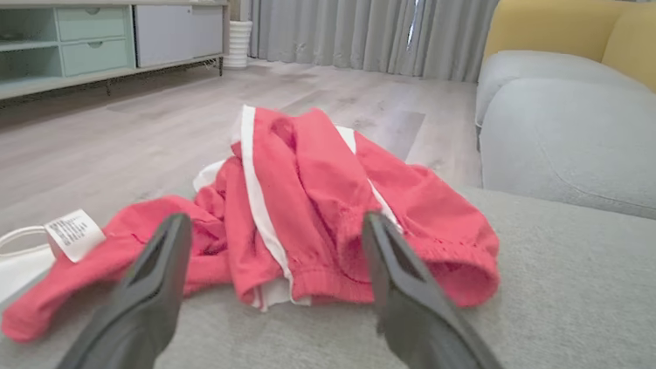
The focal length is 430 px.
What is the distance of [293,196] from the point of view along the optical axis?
0.273m

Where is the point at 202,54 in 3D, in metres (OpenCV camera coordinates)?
(-0.821, -0.855, 2.730)

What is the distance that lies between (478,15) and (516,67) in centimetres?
182.0

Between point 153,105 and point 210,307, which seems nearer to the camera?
point 210,307

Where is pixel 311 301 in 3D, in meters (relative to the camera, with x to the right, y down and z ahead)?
(-0.011, 0.076, 0.277)

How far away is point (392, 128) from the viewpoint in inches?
83.48

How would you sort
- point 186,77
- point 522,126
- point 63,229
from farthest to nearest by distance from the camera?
point 186,77, point 522,126, point 63,229

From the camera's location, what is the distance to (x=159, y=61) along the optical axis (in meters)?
2.323

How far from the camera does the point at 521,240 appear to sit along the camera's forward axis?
0.374m

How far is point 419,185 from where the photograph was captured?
324mm

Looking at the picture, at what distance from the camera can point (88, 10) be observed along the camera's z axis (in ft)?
5.859

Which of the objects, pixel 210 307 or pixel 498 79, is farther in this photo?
pixel 498 79

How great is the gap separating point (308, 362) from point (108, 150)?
152.6 centimetres

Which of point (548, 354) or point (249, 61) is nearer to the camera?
point (548, 354)

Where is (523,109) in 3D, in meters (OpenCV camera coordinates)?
(0.492, -0.190, 1.146)

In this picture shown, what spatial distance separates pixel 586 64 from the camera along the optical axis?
2062 mm

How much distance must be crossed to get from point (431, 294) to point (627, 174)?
724 mm

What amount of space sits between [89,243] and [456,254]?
0.751 feet

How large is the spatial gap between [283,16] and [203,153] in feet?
8.752

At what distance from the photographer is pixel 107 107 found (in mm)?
2023

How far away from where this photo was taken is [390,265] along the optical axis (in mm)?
89

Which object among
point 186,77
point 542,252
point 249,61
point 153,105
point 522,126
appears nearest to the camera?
point 542,252

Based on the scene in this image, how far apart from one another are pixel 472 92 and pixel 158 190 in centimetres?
264.3
